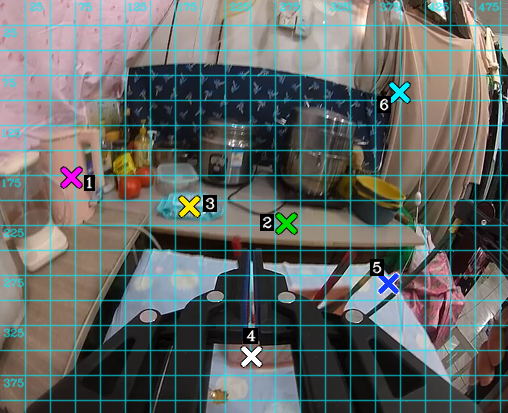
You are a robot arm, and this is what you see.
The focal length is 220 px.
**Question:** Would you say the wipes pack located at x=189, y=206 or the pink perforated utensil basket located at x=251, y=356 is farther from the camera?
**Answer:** The wipes pack

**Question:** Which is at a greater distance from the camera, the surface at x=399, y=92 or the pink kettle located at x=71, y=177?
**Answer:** The surface at x=399, y=92

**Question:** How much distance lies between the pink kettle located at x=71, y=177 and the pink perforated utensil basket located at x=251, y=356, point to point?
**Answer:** Approx. 21.4 inches

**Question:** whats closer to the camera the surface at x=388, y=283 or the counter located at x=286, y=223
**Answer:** The surface at x=388, y=283

